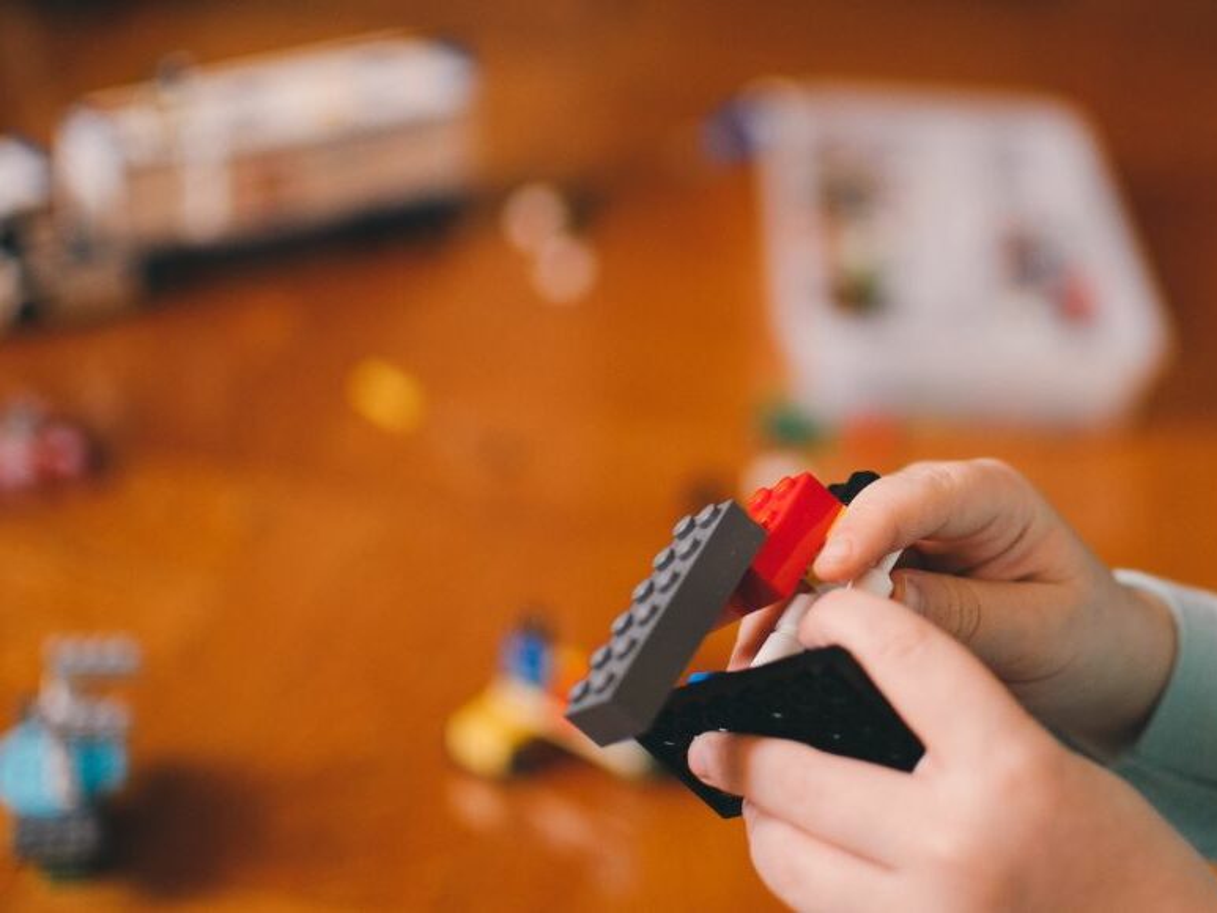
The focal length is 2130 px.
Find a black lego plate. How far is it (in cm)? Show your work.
Pixel: (787, 713)
Edges: (636, 737), (895, 710)
Size in the image = √((895 - 636)² + (737 - 710)²) = 260 px
Physical size ≈ 4.2 cm
Depth = focal length × physical size / size in the image = 2130 × 4.2 / 260 = 34.4 cm
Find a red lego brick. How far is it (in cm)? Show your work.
Pixel: (786, 537)
Edges: (750, 611), (814, 476)
Size in the image = √((814 - 750)² + (611 - 476)²) = 149 px
Physical size ≈ 2.6 cm
Depth = focal length × physical size / size in the image = 2130 × 2.6 / 149 = 37.2 cm
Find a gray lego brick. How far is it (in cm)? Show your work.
Pixel: (666, 624)
Edges: (589, 737), (740, 509)
Size in the image = √((740 - 589)² + (737 - 509)²) = 273 px
Physical size ≈ 4.5 cm
Depth = focal length × physical size / size in the image = 2130 × 4.5 / 273 = 35.1 cm
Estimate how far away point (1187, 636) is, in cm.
43.1
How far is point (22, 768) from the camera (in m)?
0.53
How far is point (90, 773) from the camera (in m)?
0.53
